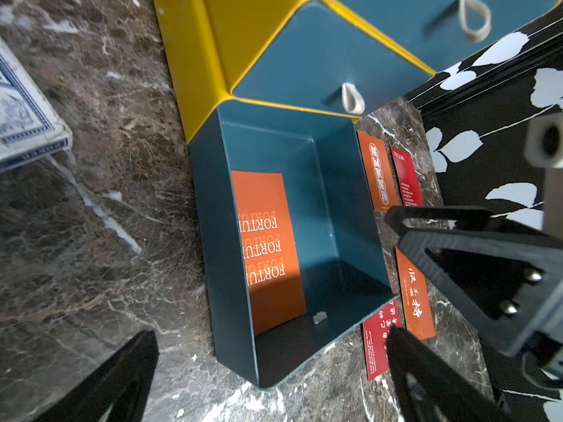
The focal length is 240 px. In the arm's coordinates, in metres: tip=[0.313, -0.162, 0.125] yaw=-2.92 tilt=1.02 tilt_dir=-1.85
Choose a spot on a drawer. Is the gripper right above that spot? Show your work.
Drawer: at (303, 145)
Going straight down, the gripper lands at: (177, 322)
Offset right in the image ≈ 0.125 m
Offset up in the image ≈ 0.185 m
Image right, in the arm's axes = (cos(yaw), sin(yaw)) = (cos(-2.92), sin(-2.92)) = (-0.976, -0.220)
Image up, in the arm's axes = (-sin(yaw), cos(yaw)) = (0.220, -0.976)
Move = offset right · image right + offset up · image up = 0.125 · (-0.976, -0.220) + 0.185 · (0.220, -0.976) = (-0.081, -0.208) m
New position = tip + move = (0.313, -0.162) + (-0.081, -0.208) = (0.232, -0.370) m
Distance to move = √((-0.081)² + (-0.208)²) = 0.223 m
Lined up (within 0.02 m)? 0.223 ≥ 0.02, so no
